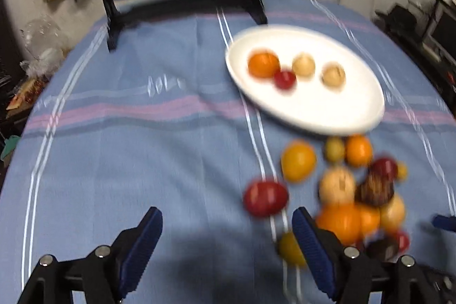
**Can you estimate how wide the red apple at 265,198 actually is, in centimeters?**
4.1

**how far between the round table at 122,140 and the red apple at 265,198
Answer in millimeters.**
180

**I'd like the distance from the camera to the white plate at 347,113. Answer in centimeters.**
26.9

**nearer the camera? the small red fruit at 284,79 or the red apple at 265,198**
red apple

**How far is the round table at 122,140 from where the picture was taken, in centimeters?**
23.8

